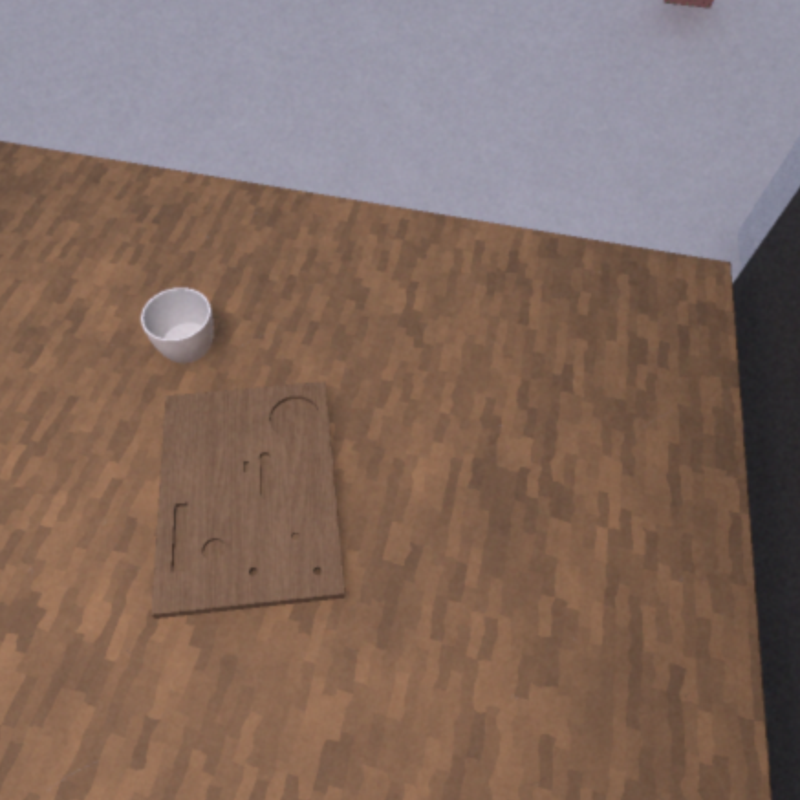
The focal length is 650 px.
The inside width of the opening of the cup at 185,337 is 2.2 inches.
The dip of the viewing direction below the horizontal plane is 58 degrees.
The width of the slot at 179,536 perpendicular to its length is 0.4 inches.
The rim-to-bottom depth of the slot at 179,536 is 0.2 inches.
